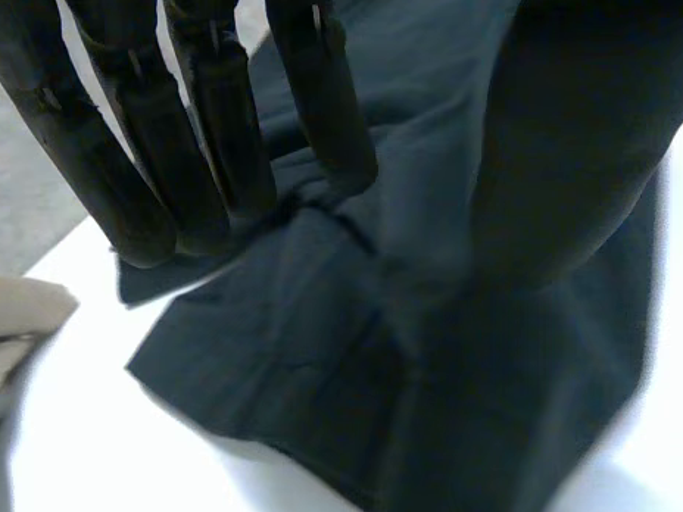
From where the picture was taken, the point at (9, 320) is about 0.380 m away.
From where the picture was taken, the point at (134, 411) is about 0.314 m away.
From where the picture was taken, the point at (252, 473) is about 0.252 m away.
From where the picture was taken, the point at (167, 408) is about 0.305 m away.
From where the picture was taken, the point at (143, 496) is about 0.265 m away.
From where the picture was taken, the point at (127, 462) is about 0.286 m away.
